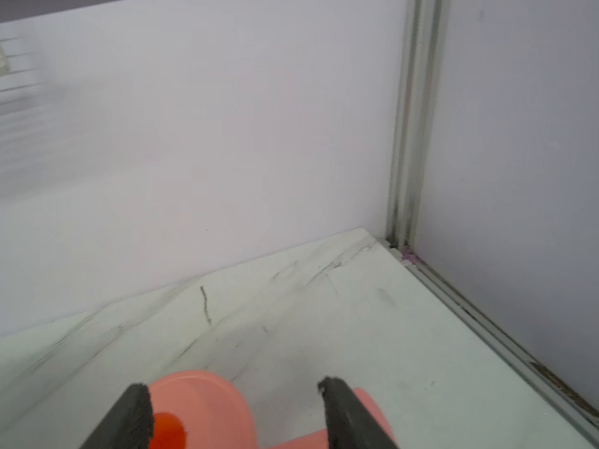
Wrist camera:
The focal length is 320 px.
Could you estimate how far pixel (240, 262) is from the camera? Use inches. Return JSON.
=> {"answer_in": 19.1}
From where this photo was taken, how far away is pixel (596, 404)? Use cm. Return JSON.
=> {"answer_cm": 37.4}
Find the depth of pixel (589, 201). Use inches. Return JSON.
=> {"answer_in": 12.8}
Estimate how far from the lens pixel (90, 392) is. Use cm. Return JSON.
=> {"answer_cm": 32.4}
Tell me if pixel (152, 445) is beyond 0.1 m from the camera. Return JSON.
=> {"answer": true}
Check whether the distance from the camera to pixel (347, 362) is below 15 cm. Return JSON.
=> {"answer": false}
